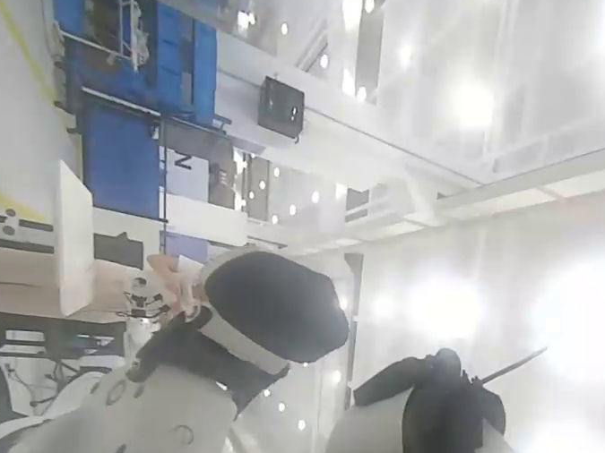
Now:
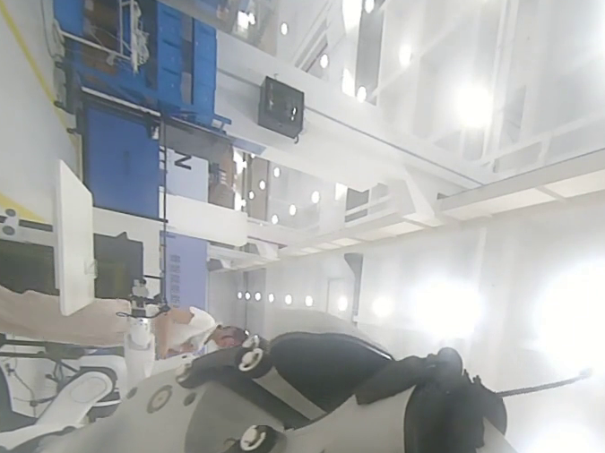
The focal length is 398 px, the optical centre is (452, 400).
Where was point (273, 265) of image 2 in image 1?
hidden
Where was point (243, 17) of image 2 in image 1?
[243, 17]
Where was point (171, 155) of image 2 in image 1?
[171, 155]
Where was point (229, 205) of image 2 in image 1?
[229, 205]
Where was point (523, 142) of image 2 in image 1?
[524, 142]
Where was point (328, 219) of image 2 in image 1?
[328, 219]
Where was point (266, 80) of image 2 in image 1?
[266, 80]
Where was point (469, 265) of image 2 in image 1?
[468, 265]
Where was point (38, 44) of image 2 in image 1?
[38, 44]
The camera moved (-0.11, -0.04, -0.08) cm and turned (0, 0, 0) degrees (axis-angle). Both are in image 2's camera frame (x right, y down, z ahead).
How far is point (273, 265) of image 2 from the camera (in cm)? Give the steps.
Same point in image 1: hidden, so can't triangulate
Depth by eye ~ 688.5 cm
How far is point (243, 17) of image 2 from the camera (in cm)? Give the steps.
Same point in image 1: (243, 17)
Lens distortion: small
With the camera's turn undone = (243, 17) rotated by (0, 0, 0) degrees = (243, 17)
Parallax in x = 243 - 243 = 0 px, too small to triangulate
Depth by eye ~ 496.2 cm
